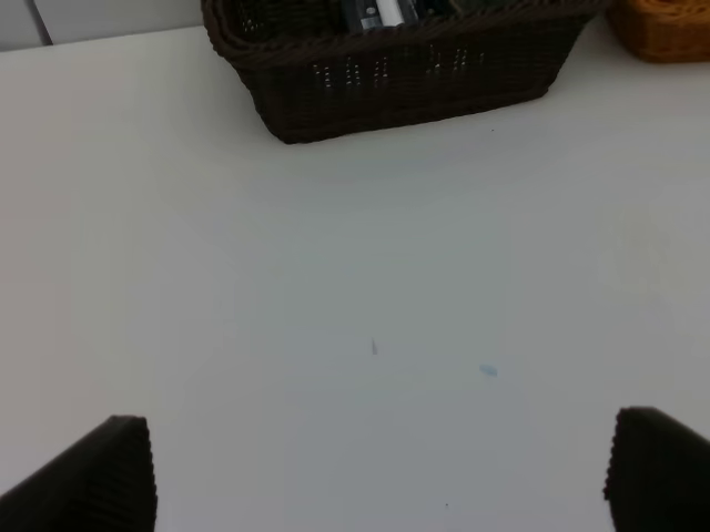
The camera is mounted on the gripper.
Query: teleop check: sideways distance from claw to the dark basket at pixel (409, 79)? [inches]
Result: 1.4 inches to the right.
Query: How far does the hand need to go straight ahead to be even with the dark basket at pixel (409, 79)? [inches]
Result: 16.4 inches.
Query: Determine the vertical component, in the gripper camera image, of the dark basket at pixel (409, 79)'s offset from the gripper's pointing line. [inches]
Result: 0.4 inches up.
